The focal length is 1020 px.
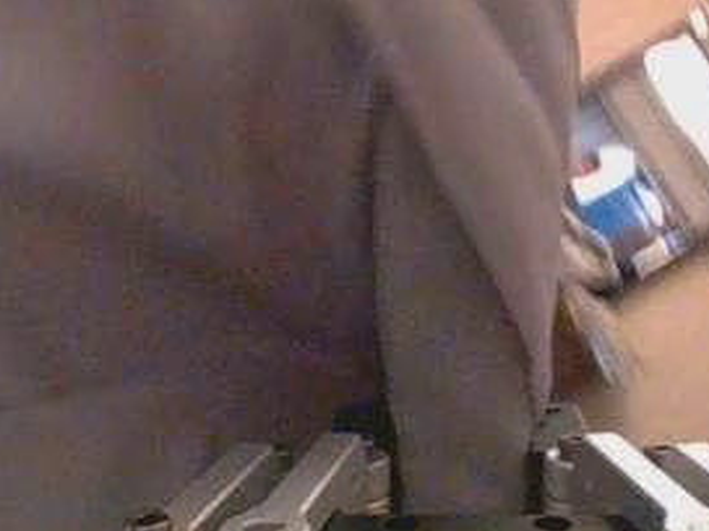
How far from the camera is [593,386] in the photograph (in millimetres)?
3023

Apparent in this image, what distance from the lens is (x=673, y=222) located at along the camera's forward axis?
3514 millimetres

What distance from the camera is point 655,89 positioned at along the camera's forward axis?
3573 mm

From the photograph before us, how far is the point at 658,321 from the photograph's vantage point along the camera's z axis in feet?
11.58

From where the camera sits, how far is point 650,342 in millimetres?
3524

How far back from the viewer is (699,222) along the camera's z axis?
3.49 m
